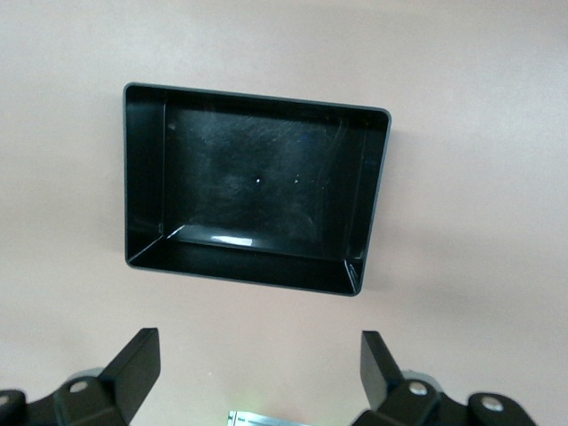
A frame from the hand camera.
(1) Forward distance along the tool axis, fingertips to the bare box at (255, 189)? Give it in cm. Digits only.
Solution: 37.3
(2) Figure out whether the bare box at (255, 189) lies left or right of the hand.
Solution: left
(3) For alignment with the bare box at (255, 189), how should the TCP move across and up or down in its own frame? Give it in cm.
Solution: left by 3.3 / up by 5.5
